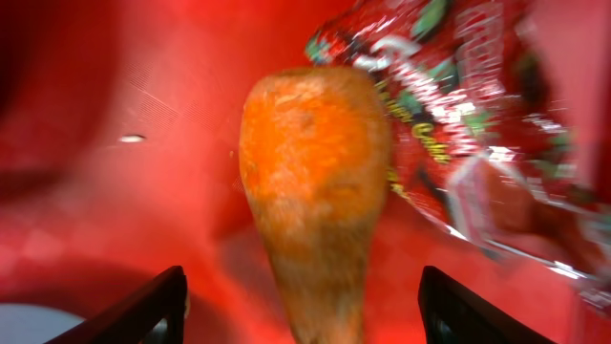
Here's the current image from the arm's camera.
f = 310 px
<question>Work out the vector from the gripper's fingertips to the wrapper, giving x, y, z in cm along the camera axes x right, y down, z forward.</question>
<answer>(5.6, -3.4, 0.1)</answer>
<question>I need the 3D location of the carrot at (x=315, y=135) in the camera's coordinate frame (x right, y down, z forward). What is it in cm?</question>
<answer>(0.2, -0.8, 6.4)</answer>
